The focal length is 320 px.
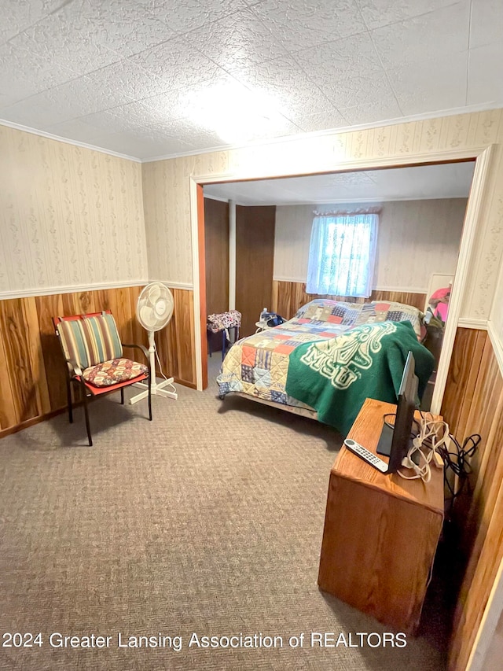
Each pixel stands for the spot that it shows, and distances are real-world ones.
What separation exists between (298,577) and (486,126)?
265 cm

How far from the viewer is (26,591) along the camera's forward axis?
1.45 m

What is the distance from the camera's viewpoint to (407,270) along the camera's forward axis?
4.38m

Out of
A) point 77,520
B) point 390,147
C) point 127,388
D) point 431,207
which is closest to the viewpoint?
point 77,520

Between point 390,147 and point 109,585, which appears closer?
point 109,585

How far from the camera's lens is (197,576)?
5.01 ft

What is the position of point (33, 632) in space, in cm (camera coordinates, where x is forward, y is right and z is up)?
(130, -88, -120)

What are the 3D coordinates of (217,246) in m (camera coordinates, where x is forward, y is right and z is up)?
(4.77, -0.51, 1.32)

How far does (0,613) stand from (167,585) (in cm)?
69

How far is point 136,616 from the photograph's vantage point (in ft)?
4.46

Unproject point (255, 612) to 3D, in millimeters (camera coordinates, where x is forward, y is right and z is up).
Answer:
(1386, 15, -1192)

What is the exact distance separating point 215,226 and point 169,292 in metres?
1.89

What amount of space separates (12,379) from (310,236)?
4.15m

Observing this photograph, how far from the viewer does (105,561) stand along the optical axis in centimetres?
159

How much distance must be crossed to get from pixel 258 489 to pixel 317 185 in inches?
126

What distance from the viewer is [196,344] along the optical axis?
11.2 ft

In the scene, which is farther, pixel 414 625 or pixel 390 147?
pixel 390 147

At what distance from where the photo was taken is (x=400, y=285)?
175 inches

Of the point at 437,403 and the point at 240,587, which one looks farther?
the point at 437,403

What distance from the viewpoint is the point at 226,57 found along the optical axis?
142cm

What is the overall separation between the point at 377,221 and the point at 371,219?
0.09 meters

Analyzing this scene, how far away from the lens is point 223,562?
160 cm

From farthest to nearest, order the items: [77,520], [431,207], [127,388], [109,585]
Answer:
[431,207]
[127,388]
[77,520]
[109,585]
